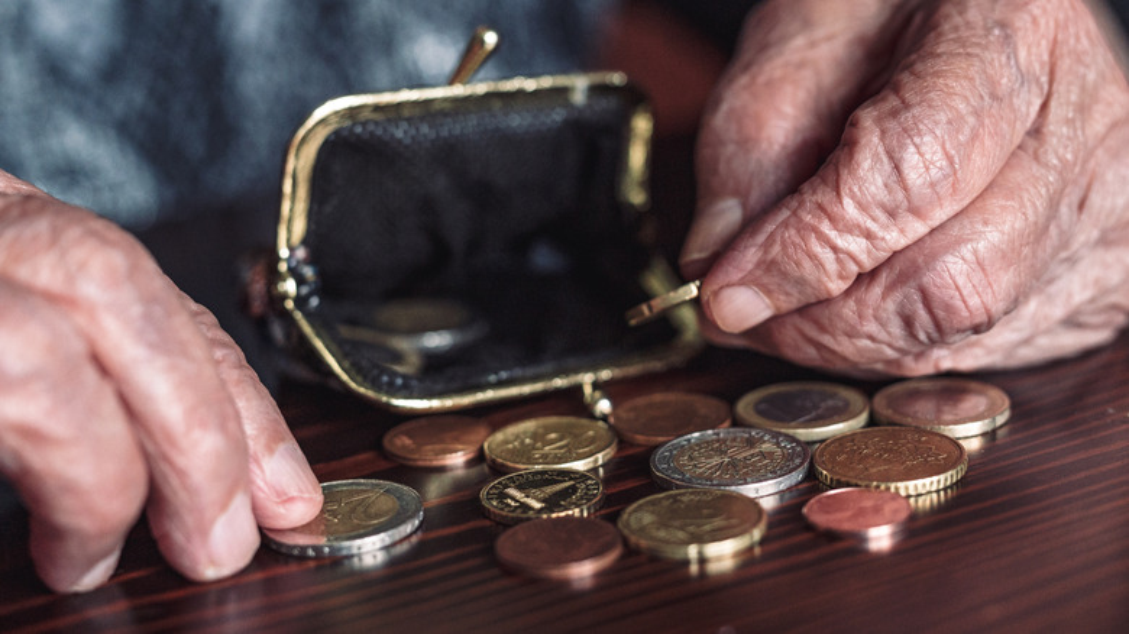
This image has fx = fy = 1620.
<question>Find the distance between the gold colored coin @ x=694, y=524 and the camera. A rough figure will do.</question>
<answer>24 centimetres.</answer>
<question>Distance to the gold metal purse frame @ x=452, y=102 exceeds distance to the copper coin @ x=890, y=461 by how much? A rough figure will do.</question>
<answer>5 centimetres.</answer>
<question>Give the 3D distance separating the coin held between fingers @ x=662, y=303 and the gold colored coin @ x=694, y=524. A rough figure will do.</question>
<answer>6 centimetres.</answer>
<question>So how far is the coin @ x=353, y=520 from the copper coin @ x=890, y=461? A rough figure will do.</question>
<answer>9 centimetres.</answer>
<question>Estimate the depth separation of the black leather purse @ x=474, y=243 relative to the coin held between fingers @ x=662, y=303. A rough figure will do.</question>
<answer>6 centimetres.</answer>
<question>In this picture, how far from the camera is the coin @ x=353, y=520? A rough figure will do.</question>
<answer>25 centimetres.</answer>
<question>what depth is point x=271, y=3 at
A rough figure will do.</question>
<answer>42 centimetres.</answer>
